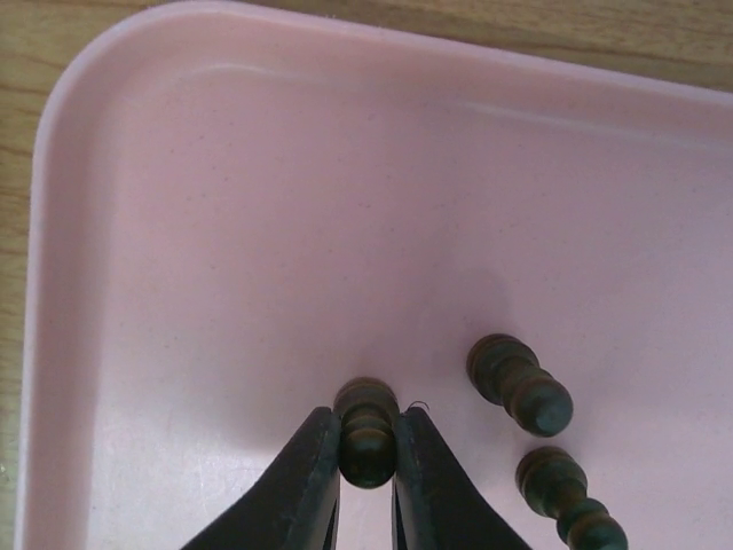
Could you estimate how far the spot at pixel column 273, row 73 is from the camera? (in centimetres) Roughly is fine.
I'd estimate 9cm.
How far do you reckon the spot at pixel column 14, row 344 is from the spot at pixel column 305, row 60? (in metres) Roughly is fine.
It's about 0.09m.
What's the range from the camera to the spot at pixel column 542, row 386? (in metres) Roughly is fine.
0.08m, roughly.
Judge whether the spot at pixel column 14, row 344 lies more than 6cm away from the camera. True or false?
True
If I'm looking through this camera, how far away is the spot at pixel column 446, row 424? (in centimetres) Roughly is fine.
Roughly 11cm.
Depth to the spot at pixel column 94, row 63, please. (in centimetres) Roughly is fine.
I'd say 8cm.
